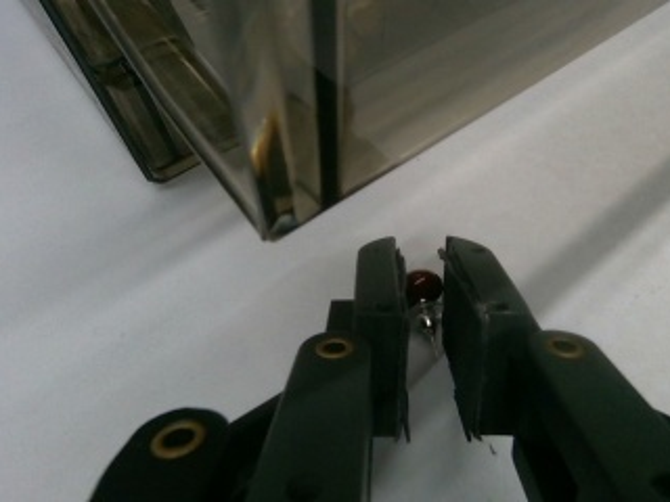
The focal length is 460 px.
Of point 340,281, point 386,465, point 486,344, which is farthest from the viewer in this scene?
point 340,281

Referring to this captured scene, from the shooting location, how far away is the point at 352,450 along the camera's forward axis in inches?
2.04

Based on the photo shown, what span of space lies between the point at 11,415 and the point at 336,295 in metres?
0.076

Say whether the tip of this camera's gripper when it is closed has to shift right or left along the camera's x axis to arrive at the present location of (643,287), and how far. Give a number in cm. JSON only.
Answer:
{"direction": "right", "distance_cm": 6.4}

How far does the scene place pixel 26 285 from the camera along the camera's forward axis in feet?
0.393

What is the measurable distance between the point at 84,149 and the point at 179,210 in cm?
3.8

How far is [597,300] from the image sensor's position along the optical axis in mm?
114

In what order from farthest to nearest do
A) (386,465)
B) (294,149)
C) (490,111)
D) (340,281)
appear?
1. (490,111)
2. (340,281)
3. (386,465)
4. (294,149)

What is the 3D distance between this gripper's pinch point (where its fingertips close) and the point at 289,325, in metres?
0.032

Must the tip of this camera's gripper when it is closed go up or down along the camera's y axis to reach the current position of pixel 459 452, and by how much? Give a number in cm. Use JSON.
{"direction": "down", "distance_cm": 3.7}

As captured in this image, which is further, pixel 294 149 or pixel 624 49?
pixel 624 49

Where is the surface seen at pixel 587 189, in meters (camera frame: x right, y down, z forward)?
(0.076, -0.019, 0.131)

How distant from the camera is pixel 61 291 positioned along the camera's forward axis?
0.119 m

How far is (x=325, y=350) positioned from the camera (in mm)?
69

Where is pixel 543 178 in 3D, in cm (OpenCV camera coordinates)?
(6.3, -2.2, 13.3)

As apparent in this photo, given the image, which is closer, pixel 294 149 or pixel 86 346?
pixel 294 149

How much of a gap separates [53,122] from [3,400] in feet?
0.275

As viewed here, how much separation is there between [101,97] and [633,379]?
0.455 ft

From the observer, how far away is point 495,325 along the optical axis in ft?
0.229

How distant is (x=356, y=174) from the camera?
4.4cm

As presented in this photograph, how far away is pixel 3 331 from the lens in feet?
0.375

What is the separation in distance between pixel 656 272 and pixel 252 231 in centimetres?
11.1

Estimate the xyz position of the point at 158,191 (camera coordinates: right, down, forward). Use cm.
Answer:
(-5.0, -1.7, 13.3)

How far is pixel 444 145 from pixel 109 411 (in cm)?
11.4

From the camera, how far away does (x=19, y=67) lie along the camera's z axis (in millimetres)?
158

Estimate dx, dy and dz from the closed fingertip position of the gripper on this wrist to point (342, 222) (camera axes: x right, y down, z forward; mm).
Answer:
(-17, -15, 14)
